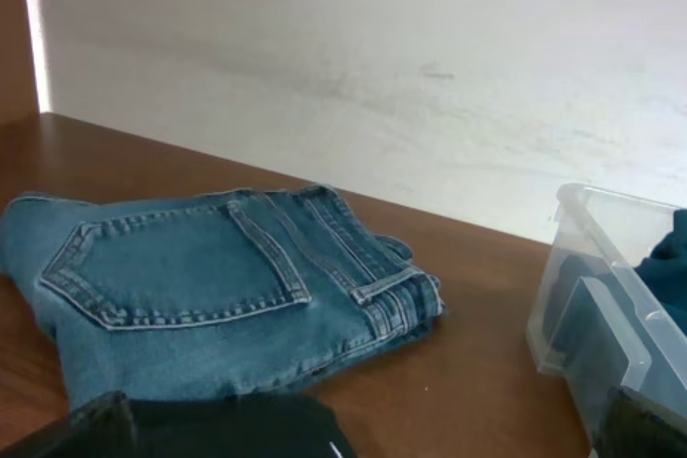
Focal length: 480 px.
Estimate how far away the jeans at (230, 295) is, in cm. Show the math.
Real span ≈ 26.3 cm
Opposite edges: (26, 301), (436, 290)
Span in pixels = √((436 − 26)² + (301 − 290)²) = 410 px
Depth = focal length × real span / span in pixels = 480 × 26.3 / 410 = 30.8 cm
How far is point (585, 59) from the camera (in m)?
0.523
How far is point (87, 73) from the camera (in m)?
0.644
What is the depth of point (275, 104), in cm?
61.4
